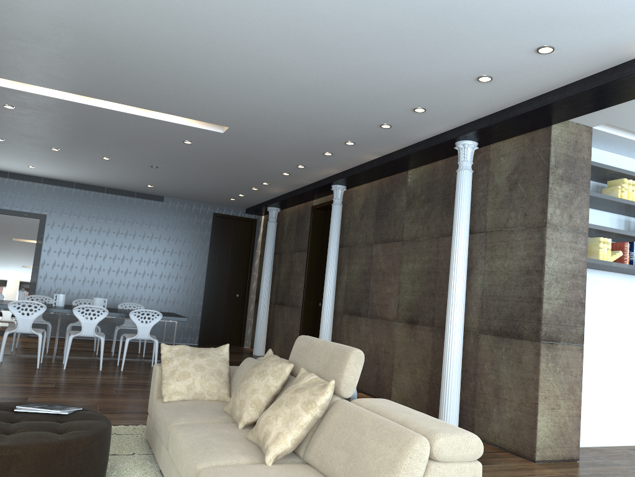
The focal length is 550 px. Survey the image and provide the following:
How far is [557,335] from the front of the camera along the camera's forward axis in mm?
4771

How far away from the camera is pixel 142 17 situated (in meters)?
3.80

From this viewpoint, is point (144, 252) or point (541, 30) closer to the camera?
point (541, 30)

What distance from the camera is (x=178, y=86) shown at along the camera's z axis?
16.5ft

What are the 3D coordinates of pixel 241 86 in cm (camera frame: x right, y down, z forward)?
(-68, -136, 490)

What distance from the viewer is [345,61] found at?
4.20 m

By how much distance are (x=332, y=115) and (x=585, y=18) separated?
8.50 feet

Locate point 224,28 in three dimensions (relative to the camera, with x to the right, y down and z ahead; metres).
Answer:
(-0.65, -1.47, 3.85)

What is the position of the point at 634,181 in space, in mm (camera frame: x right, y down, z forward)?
(3075, -551, 5342)

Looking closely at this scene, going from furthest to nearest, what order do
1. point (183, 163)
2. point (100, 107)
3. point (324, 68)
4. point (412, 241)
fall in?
point (183, 163) → point (412, 241) → point (100, 107) → point (324, 68)

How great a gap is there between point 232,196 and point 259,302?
2129 mm

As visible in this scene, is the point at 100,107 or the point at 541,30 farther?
the point at 100,107

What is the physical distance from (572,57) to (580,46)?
0.16m

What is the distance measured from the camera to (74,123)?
21.7 feet

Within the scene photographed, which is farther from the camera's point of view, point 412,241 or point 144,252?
point 144,252

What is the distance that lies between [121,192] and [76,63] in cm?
665

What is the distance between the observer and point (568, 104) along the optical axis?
4358 millimetres

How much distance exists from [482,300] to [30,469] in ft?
13.5

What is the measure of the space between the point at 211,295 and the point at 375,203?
5414 mm

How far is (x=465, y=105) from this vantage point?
4869 millimetres

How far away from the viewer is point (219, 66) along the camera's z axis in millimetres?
4519

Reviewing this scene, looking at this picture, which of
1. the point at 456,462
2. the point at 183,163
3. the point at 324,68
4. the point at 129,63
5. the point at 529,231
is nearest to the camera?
the point at 456,462

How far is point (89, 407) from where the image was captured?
200 inches
